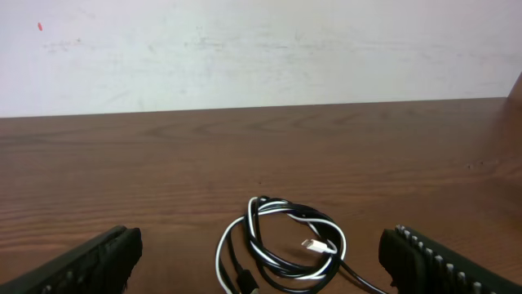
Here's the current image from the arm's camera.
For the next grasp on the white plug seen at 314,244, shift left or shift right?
Right for the white plug seen at 314,244.

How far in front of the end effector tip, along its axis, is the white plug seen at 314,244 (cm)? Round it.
I'd say 15 cm.

